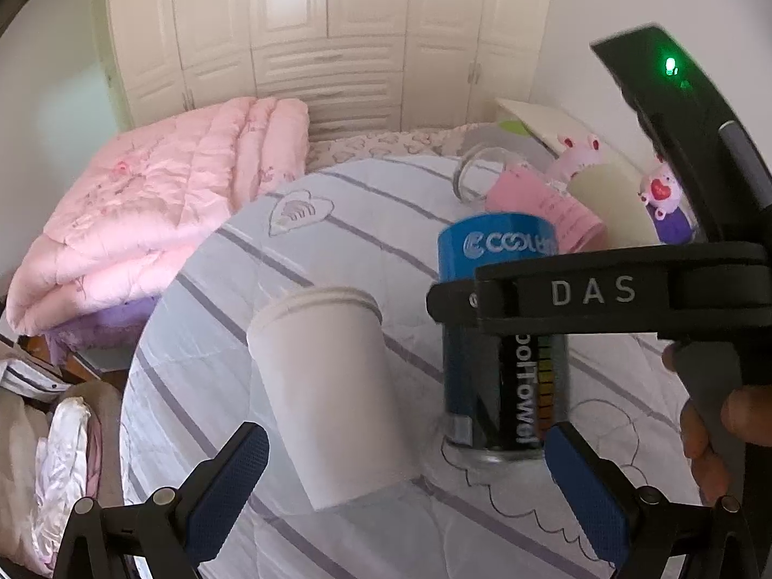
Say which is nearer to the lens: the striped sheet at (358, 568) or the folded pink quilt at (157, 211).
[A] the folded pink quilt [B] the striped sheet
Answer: [B] the striped sheet
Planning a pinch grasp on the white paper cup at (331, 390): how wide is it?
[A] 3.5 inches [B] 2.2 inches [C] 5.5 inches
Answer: [B] 2.2 inches
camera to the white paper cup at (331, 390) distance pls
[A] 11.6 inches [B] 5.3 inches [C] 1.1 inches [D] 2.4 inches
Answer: [B] 5.3 inches
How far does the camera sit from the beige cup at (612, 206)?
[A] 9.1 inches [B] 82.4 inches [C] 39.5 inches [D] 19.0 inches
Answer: [A] 9.1 inches
